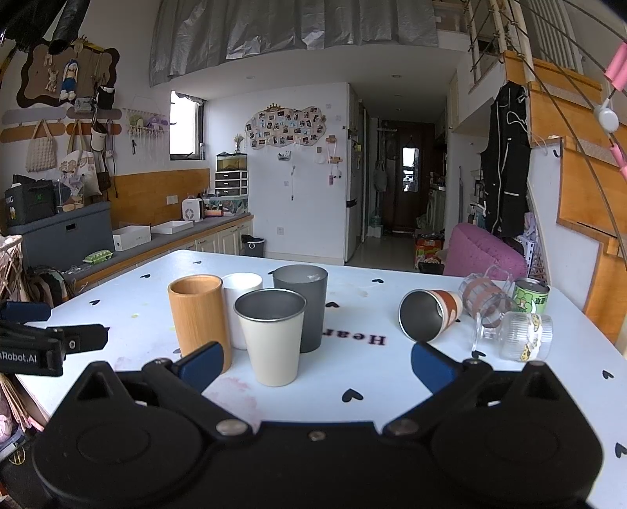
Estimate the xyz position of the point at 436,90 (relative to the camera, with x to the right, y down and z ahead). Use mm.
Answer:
(1120, -1747, 2239)

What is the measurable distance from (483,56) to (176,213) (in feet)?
9.330

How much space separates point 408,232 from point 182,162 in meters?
3.476

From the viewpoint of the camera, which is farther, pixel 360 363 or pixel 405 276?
pixel 405 276

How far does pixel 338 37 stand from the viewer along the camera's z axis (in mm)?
1445

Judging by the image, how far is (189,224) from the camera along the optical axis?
7.370 ft

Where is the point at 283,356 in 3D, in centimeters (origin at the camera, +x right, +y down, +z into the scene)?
(-3.7, 8.9, 29.7)

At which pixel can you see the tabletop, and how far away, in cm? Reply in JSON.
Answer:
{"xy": [352, 376], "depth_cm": 33.5}

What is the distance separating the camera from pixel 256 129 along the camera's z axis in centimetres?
270.7

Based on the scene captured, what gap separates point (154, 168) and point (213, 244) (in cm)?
90.9

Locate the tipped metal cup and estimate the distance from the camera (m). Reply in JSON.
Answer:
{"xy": [429, 313], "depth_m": 0.382}

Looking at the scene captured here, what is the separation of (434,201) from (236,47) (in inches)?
116.82

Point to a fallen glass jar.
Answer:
(525, 336)

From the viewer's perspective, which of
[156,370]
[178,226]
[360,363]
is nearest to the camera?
[156,370]

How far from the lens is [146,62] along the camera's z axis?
5.672 feet

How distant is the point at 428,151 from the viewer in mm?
4065

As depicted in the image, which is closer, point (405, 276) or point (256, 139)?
point (405, 276)

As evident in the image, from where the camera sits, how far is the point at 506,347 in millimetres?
326

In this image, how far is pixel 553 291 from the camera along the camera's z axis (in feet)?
1.886

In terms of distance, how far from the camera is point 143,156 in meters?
2.023
